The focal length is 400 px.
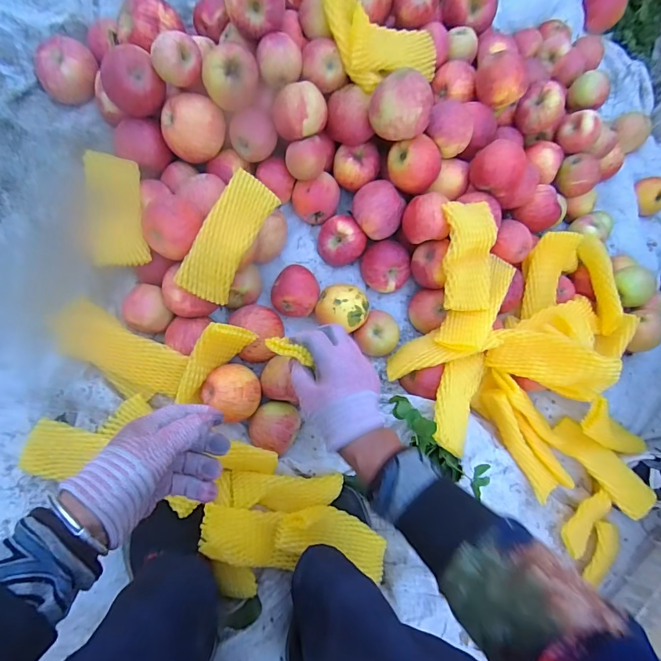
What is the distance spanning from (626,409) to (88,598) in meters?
0.856

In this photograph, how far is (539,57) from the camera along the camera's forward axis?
0.653 m

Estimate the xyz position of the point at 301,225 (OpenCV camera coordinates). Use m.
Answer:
(-0.044, -0.160, 0.604)

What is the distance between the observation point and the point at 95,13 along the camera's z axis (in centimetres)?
55.1

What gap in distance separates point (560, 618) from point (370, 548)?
31.1 centimetres

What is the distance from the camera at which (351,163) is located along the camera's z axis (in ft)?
1.809

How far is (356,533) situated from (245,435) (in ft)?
0.645

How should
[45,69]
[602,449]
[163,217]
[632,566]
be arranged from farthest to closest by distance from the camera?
1. [632,566]
2. [602,449]
3. [45,69]
4. [163,217]

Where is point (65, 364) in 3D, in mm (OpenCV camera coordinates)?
(-328, 42, 493)

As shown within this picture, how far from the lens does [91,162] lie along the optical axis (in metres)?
0.489

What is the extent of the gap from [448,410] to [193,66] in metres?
0.528

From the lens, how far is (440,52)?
1.831ft

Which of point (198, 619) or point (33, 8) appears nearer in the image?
point (198, 619)

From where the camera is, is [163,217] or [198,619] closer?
[198,619]

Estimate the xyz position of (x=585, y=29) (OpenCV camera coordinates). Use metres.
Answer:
(0.487, -0.576, 0.760)

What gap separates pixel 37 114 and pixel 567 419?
2.884 ft

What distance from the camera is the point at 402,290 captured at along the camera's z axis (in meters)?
0.617

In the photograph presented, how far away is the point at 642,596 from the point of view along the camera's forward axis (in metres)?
0.606

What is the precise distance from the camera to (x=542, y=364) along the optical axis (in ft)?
1.693

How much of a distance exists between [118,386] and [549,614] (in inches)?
19.53

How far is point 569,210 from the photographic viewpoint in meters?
0.682

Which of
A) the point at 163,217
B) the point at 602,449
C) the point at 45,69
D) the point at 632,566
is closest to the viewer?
the point at 163,217
